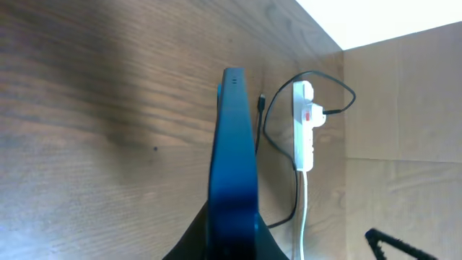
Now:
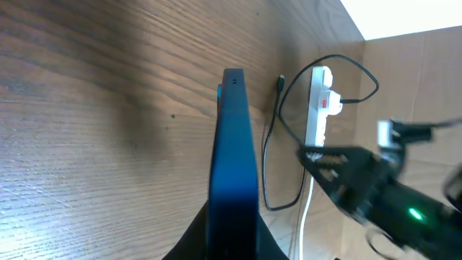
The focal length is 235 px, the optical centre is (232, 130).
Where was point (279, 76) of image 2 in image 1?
[259, 96]
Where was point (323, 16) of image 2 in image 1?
[297, 34]
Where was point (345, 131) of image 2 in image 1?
[335, 138]
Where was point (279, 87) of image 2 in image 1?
[260, 106]
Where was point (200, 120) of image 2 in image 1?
[184, 149]
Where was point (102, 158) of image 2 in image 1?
[88, 198]
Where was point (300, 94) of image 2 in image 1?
[283, 110]
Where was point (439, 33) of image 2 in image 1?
[409, 38]
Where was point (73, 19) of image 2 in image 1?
[50, 71]
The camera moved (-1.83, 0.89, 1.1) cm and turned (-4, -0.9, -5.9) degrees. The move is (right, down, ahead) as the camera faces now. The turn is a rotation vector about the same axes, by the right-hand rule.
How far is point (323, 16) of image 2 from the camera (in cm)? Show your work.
Same point in image 1: (297, 34)
Lens distortion: small
Without the rotation = (297, 34) rotated by (4, 0.9, 5.9) degrees = (314, 22)
Shift in x = 314 - 323 = -9 px, too small to triangulate
Estimated depth ≈ 54.5 cm
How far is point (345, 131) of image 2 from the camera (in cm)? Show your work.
Same point in image 1: (335, 138)
Lens distortion: small
Without the rotation = (335, 138) rotated by (4, 0.9, 5.9) degrees = (339, 132)
Shift in x = 339 - 345 = -6 px, too small to triangulate
Estimated depth ≈ 78.3 cm
